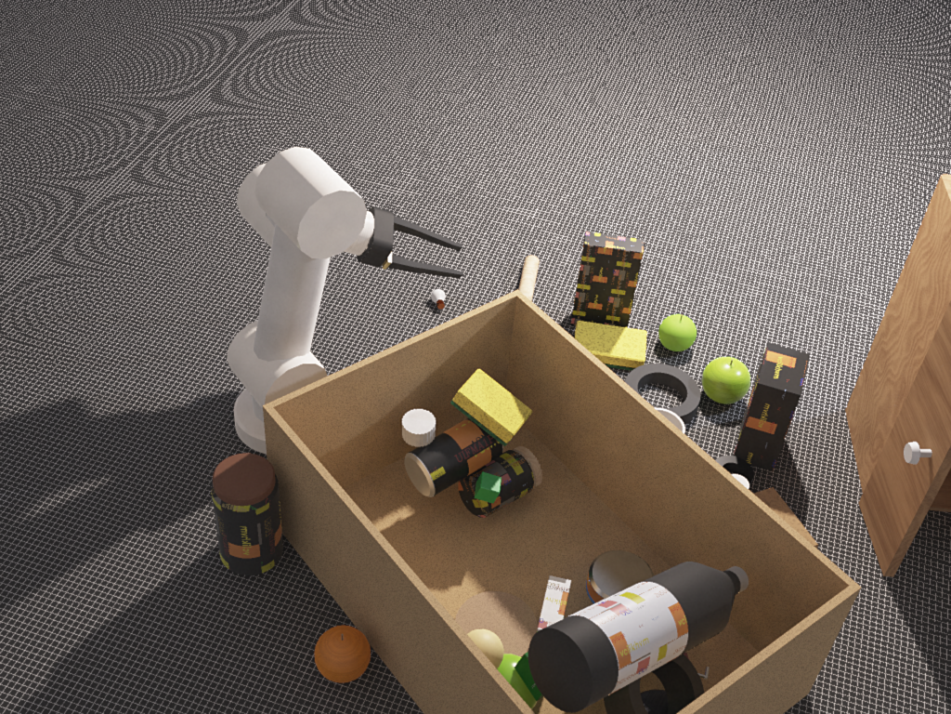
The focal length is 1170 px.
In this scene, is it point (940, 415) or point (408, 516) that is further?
point (408, 516)

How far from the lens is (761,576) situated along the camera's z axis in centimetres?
139.9

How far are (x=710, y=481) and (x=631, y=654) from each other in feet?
0.97

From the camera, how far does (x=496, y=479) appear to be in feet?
5.01

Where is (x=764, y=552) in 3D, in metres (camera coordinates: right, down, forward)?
(0.341, 0.231, 1.376)

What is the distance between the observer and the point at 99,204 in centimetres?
204.2

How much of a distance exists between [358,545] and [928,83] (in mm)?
1849

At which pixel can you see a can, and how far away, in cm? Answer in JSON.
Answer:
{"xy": [450, 457], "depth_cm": 151.6}

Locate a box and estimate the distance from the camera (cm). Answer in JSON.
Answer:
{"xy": [771, 406], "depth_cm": 161.2}

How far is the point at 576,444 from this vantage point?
1.62 metres

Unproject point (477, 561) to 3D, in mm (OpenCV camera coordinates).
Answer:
(3, 268, 1536)

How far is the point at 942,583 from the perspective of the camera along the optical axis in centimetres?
156.4

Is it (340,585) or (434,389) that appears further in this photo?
(434,389)

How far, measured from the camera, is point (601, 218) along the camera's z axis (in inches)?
83.07

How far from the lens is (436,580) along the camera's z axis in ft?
4.95

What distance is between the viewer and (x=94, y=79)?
2.34m

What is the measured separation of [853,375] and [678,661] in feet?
2.37

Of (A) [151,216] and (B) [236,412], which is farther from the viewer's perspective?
(A) [151,216]

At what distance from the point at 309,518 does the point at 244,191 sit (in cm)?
46.6
